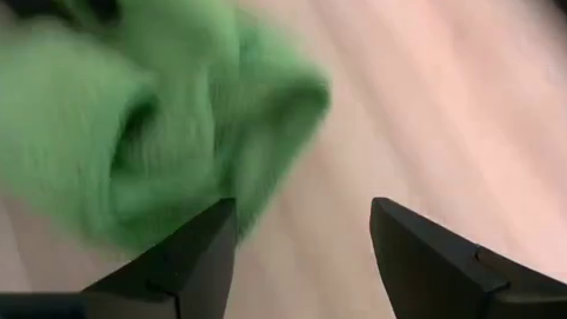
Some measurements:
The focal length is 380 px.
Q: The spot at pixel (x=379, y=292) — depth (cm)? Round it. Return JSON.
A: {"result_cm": 15}
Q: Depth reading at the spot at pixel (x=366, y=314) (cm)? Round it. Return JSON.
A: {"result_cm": 14}
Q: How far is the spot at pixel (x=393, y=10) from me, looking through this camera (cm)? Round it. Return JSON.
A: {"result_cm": 20}
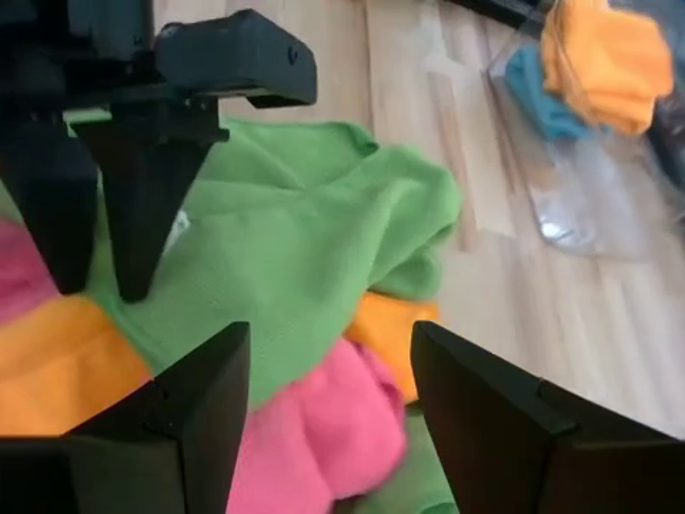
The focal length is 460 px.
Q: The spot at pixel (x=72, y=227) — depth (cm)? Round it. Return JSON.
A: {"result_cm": 19}
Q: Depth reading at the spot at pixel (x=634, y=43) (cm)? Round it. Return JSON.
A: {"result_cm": 46}
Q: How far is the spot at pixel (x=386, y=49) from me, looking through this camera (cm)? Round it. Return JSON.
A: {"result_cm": 46}
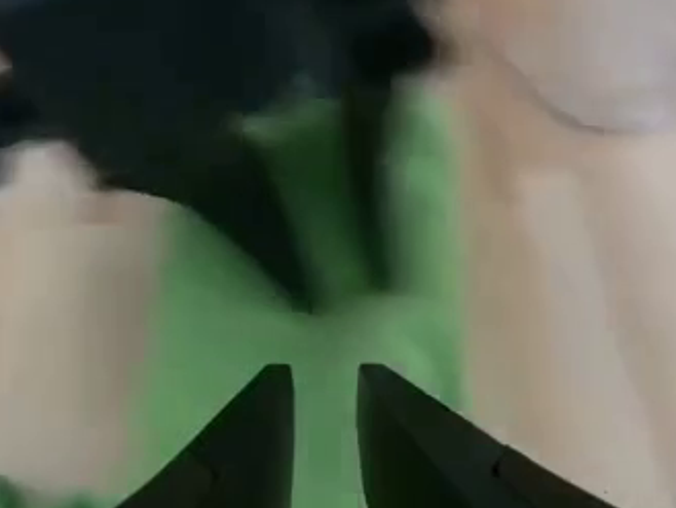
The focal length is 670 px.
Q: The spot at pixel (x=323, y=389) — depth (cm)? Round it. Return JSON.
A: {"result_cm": 21}
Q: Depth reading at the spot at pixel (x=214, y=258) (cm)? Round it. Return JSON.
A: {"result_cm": 23}
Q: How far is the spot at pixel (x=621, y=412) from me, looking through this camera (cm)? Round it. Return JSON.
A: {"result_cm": 21}
